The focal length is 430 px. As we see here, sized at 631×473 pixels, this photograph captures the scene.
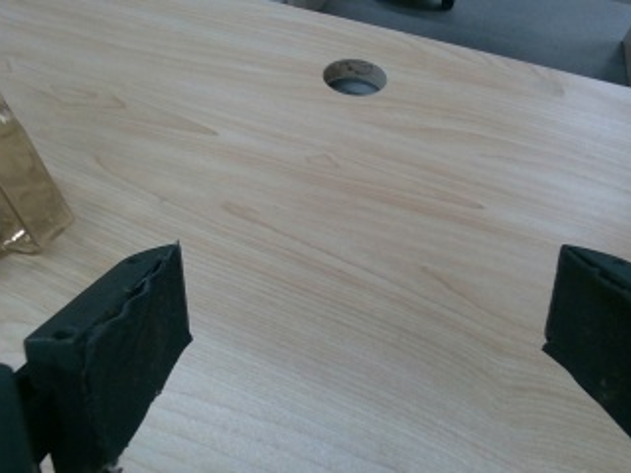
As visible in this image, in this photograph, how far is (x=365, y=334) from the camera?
204mm

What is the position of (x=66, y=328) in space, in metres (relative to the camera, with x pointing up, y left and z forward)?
(-0.013, 0.035, 0.062)

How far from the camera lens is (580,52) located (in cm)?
149.3

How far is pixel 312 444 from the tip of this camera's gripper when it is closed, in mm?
101

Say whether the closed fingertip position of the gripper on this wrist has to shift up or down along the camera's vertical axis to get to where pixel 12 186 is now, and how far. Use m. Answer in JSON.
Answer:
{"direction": "up", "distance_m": 0.030}

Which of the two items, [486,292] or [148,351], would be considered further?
[486,292]

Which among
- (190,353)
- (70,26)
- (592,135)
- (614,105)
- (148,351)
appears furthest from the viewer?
(70,26)

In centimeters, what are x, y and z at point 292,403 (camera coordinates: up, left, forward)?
(-7.2, 1.0, 18.4)

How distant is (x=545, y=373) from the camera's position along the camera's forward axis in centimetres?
19.4

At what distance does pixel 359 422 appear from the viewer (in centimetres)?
18.0

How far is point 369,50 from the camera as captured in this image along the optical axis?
0.358 meters

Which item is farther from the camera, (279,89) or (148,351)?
(279,89)

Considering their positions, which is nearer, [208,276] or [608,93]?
[208,276]

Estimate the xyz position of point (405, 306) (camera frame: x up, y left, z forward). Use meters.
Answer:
(-0.035, -0.045, 0.214)

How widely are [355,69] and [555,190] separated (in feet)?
0.588

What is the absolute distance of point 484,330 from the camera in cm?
20.7

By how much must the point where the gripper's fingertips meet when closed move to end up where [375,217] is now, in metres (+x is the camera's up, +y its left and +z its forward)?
(0.017, -0.022, 0.136)

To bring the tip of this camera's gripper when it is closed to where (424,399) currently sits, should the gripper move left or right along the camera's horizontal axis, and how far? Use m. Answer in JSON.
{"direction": "right", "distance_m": 0.035}

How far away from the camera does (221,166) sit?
0.882ft

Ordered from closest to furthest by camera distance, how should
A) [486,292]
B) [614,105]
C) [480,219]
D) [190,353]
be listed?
1. [190,353]
2. [486,292]
3. [480,219]
4. [614,105]

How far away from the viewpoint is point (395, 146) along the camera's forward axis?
0.936 ft

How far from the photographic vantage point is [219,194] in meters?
0.255

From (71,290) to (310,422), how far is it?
133 millimetres

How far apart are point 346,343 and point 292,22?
30.1 cm

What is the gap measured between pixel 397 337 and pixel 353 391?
0.033m

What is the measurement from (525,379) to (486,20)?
5.746 ft

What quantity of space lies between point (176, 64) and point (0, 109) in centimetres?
16.7
